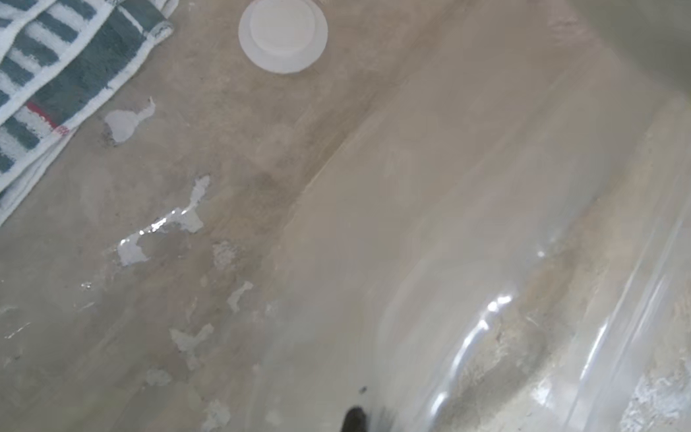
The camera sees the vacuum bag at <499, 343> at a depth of 0.234 m.
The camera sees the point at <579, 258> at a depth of 0.244 m.
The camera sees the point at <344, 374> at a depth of 0.231 m.
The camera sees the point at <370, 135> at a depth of 0.264 m.
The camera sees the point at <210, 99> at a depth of 0.270 m.
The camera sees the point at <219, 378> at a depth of 0.232 m.
